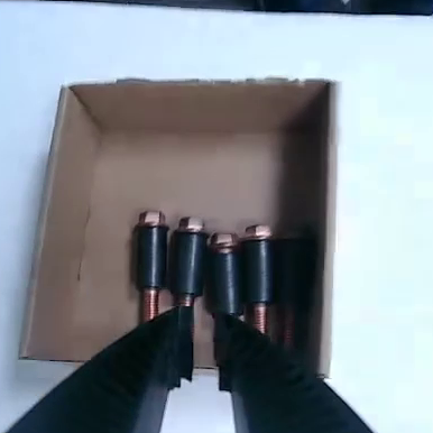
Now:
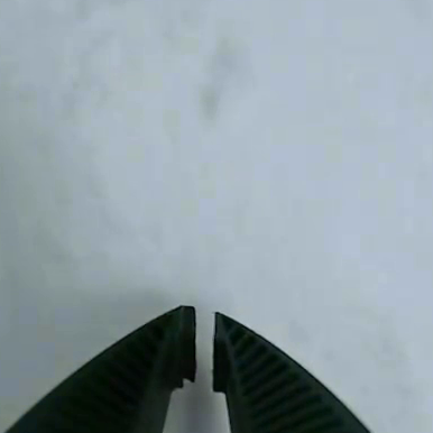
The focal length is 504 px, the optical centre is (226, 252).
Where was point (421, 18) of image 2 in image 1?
out of view
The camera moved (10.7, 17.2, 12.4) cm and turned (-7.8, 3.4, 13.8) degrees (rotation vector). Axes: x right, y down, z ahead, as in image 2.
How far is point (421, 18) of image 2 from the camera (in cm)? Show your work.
Same point in image 1: out of view, so can't triangulate
Depth ≈ 15.8 cm
